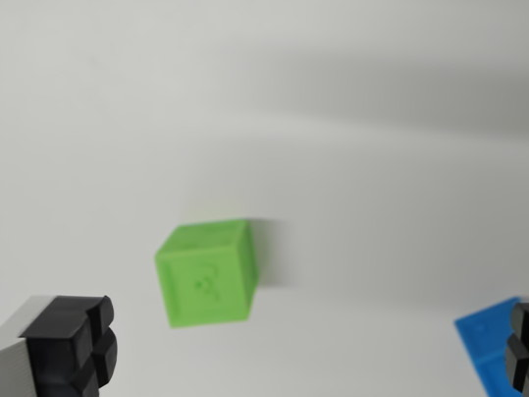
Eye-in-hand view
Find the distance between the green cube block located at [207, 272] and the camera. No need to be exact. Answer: 33 cm
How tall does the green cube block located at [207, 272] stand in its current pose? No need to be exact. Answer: 6 cm
